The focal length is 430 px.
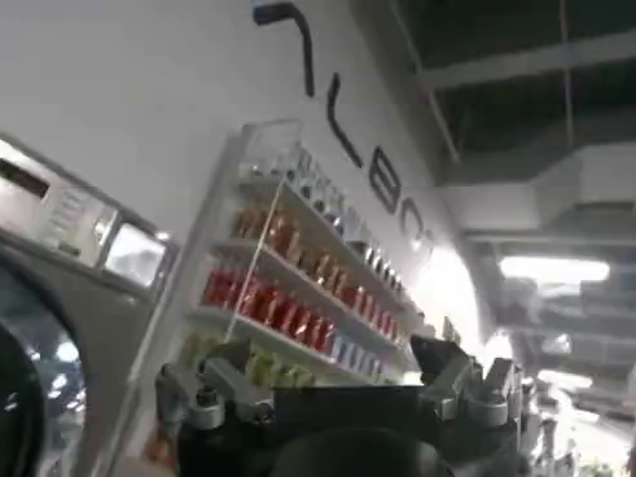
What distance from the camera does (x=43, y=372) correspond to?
611 mm

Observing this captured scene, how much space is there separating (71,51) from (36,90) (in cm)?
20.5

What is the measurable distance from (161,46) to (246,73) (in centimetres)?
53.7

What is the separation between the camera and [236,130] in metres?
2.244

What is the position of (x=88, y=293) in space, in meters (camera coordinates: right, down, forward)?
(-0.351, 0.084, 0.649)

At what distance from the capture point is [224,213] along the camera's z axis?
6.689ft

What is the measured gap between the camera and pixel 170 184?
190.4cm

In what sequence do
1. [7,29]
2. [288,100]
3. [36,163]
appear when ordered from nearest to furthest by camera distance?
1. [36,163]
2. [7,29]
3. [288,100]

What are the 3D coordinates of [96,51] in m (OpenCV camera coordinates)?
(-0.837, -0.706, 1.615)

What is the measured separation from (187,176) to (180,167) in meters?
0.051

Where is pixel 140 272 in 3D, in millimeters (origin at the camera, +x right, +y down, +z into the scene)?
(-304, 59, 730)

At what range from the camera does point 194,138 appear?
2013 mm

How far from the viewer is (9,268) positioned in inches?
22.09

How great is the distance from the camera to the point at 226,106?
217.9 cm

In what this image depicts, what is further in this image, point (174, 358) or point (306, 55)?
point (306, 55)

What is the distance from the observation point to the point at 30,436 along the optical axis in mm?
624

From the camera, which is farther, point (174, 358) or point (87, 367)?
point (174, 358)

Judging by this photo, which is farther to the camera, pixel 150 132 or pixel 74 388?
pixel 150 132

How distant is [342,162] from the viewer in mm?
3162

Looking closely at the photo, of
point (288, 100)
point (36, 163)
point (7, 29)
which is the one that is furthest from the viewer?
point (288, 100)

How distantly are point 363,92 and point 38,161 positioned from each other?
311.3 cm

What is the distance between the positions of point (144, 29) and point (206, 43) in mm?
340

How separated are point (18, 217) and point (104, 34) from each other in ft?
4.529
